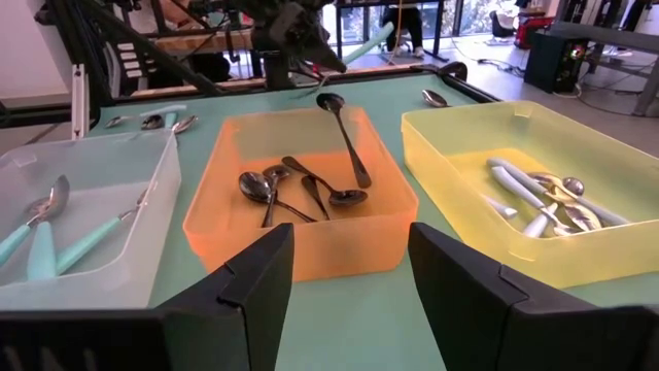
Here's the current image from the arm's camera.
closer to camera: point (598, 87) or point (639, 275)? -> point (639, 275)
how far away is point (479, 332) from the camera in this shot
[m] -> 0.069
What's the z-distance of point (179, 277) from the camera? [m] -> 0.313
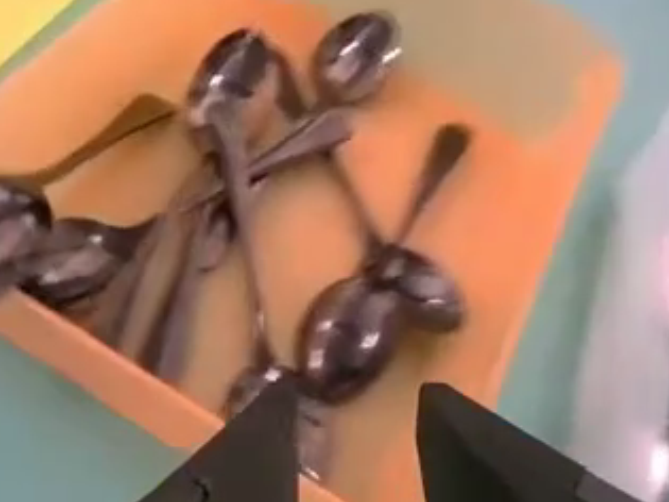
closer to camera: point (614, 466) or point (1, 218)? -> point (1, 218)
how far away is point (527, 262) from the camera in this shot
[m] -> 0.268
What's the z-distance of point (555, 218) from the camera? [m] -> 0.273
